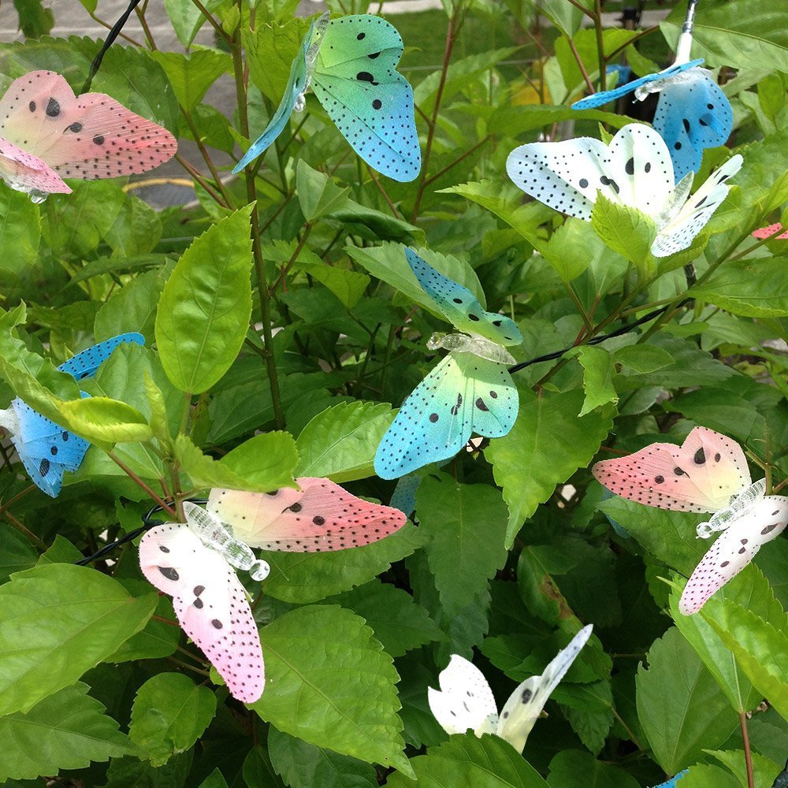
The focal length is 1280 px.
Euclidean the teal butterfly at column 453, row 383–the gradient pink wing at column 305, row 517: 3 inches.
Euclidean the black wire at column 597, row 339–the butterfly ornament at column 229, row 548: 8 inches.
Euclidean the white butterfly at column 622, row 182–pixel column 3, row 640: 11 inches.
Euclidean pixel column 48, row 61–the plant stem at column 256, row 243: 7 inches.
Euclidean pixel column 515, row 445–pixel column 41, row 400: 7 inches.
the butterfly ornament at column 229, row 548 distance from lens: 17 inches.
